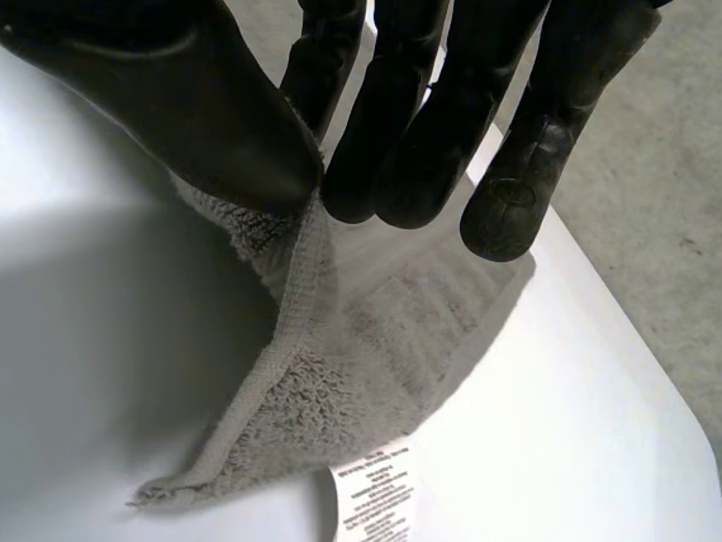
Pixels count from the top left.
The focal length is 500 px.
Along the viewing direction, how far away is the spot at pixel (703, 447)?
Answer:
Maybe 0.607 m.
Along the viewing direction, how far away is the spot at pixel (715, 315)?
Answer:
Maybe 0.625 m.
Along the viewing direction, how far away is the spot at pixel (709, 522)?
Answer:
Maybe 0.483 m.
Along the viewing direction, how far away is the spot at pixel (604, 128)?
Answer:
Maybe 0.632 m.
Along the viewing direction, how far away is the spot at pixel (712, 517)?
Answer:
Maybe 0.496 m.
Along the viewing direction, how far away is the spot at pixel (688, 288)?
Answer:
Maybe 0.630 m.
